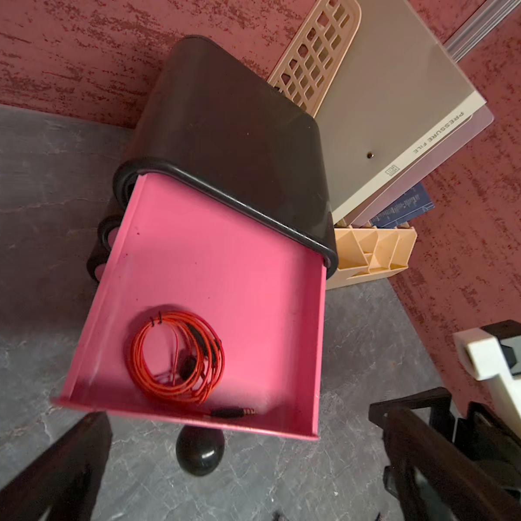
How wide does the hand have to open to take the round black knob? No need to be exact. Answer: It's about 0.03 m across.
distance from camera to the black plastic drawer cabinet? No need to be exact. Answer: Roughly 0.25 m.
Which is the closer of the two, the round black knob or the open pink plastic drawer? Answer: That's the round black knob.
